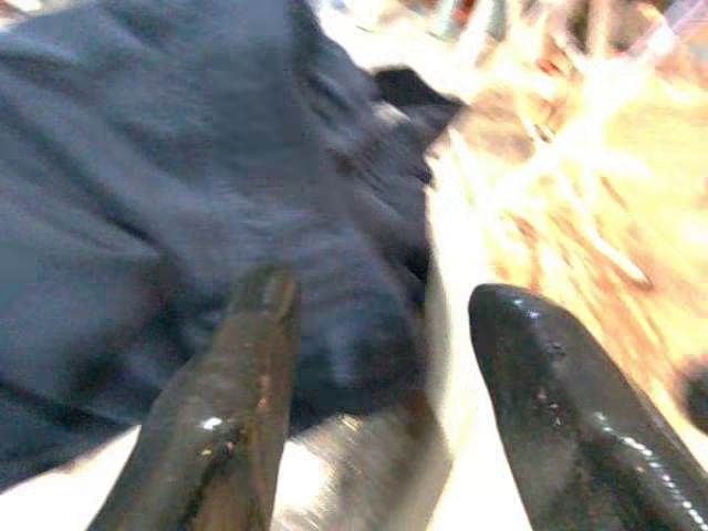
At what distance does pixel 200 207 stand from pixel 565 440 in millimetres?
117

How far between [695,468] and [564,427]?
0.014m

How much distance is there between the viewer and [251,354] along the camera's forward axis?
64 millimetres

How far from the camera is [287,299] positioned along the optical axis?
0.080 metres

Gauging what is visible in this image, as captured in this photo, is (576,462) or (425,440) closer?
(576,462)

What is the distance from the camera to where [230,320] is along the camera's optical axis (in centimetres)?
7.1

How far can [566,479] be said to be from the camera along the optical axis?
61 mm

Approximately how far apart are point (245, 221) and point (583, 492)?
0.113 m

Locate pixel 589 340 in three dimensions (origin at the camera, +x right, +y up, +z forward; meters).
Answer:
(0.037, -0.012, 0.070)

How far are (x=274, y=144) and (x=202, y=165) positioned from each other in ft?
0.075

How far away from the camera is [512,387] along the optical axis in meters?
0.077

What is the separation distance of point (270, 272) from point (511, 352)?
4.7 centimetres

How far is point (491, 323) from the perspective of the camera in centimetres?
8.8

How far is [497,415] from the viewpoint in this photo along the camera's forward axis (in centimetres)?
8.6

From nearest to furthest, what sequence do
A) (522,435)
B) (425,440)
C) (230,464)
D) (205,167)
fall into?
(230,464) → (522,435) → (205,167) → (425,440)

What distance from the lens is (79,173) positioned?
0.128 m

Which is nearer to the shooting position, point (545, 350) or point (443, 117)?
point (545, 350)

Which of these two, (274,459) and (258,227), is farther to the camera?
(258,227)

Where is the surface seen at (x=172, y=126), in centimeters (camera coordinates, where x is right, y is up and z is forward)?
(-5.6, 4.2, 13.3)

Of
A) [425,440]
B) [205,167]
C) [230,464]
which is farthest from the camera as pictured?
[425,440]

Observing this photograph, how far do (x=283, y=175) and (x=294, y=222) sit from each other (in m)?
0.016

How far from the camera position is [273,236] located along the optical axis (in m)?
0.140

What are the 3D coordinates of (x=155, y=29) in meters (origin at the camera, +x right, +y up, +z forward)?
(-0.066, 0.077, 0.142)
